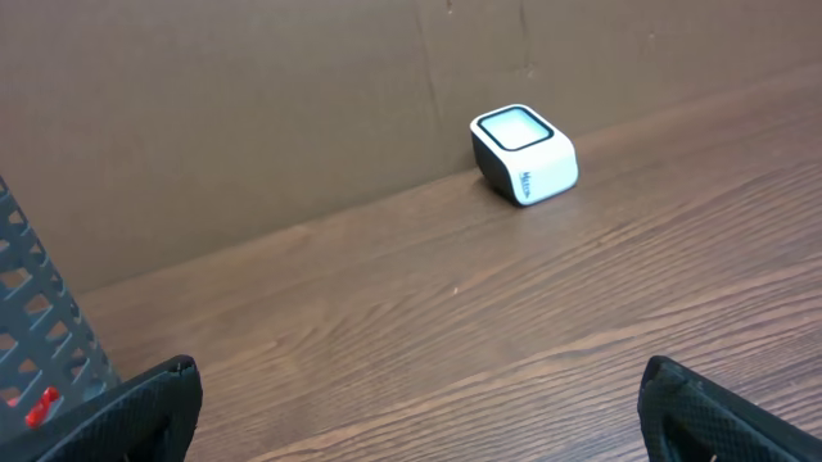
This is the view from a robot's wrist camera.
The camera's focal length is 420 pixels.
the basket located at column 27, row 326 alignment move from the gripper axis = Left: 21.9 cm, down: 8.0 cm.
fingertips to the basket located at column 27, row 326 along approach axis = 11.7 cm.
